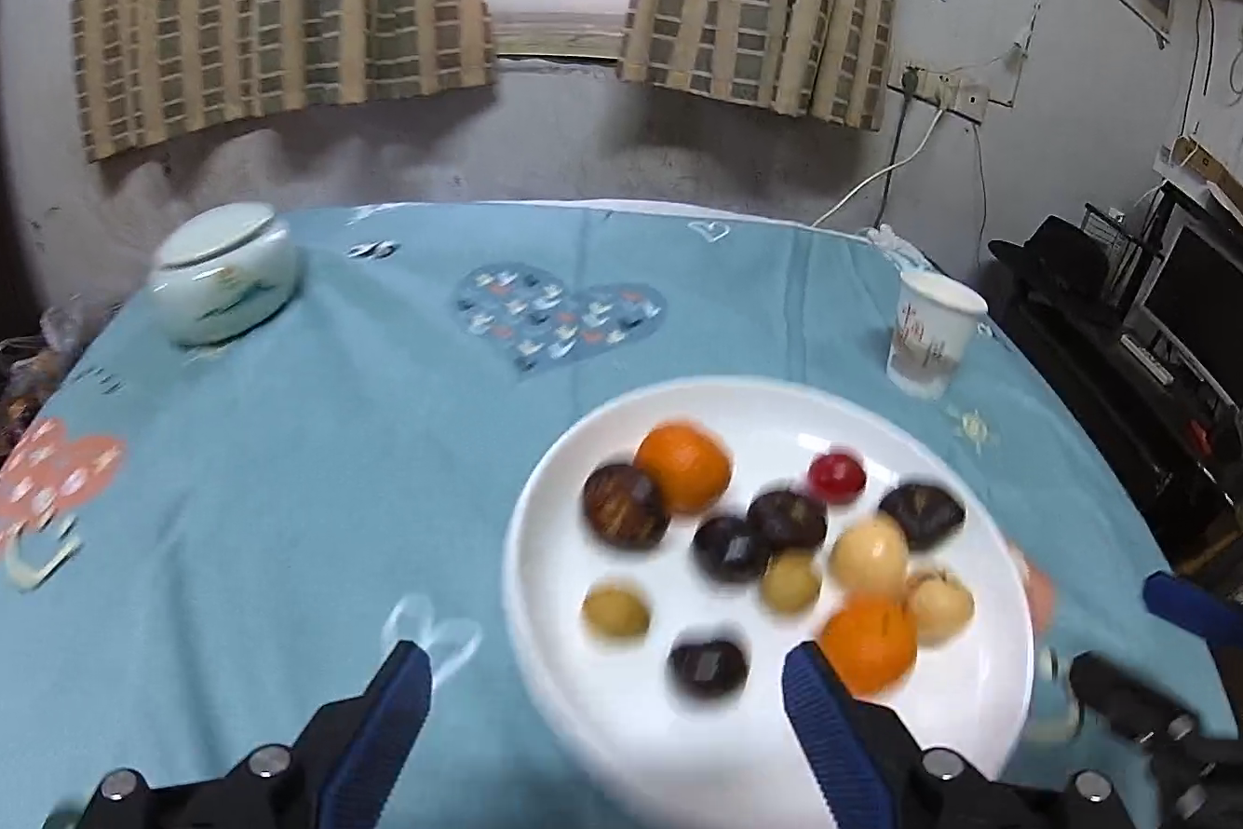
**Question:** Across the image, toward the paper cup, which way does the orange tangerine need to go? Left or right?
**Answer:** right

**Question:** Going by the photo, to move the lidded ceramic jar to where the orange tangerine is, would you go right or left?
**Answer:** right

**Question:** To get to the lidded ceramic jar, must the dark brown fruit at [624, 508] move right or left in the picture?
**Answer:** left

**Question:** Check this for me: is the dark brown fruit at [624, 508] wider than 6 centimeters? Write 1 for yes and 0 for no.
**Answer:** 0

**Question:** In terms of the image's left and right, which way does the lidded ceramic jar go to reach the small red fruit at [836, 475]?
**Answer:** right

